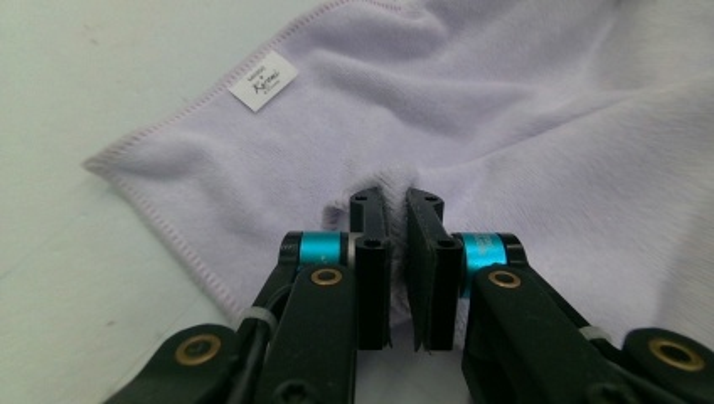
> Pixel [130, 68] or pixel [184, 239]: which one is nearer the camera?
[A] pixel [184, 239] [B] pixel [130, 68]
A
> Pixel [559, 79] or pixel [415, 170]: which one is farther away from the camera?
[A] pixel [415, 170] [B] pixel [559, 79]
B
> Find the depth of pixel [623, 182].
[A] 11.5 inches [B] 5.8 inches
B
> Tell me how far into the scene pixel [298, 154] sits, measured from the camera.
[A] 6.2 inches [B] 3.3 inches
A
